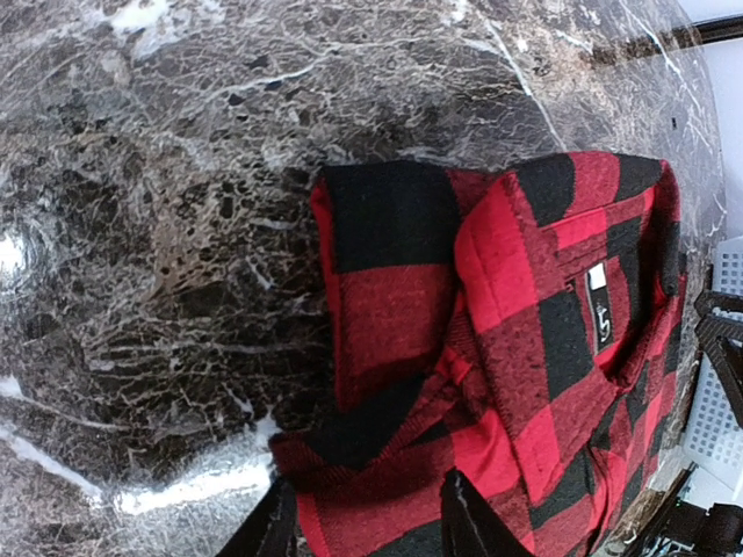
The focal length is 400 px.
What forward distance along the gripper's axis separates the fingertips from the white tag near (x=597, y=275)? Roughly 7.0 cm.
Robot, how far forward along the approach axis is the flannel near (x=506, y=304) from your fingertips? Roughly 2.9 cm.
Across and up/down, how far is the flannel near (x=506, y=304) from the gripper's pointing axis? 3.7 cm right / 3.9 cm up.
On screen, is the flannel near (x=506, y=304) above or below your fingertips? Above.
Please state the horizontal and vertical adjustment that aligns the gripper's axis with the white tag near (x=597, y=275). 9.3 cm right / 3.0 cm up.
